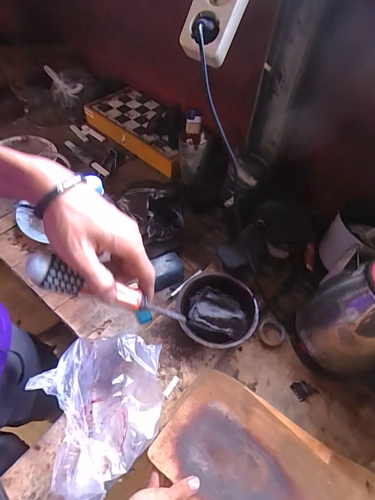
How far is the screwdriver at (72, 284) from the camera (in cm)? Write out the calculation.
Opposite edges: (36, 252), (185, 323)
Physical span across the view ~ 16.7 cm
Span in pixels = sqrt((185 - 36)**2 + (323 - 252)**2) = 165 px
Focal length ~ 300 px
Distance = focal length * physical span / span in pixels = 300 * 16.7 / 165 = 30.4 cm
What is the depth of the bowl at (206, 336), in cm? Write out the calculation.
Opposite edges: (176, 310), (258, 310)
Physical span across the view ~ 14.9 cm
Span in pixels = 258 - 176 = 82 px
Distance = focal length * physical span / span in pixels = 300 * 14.9 / 82 = 54.5 cm
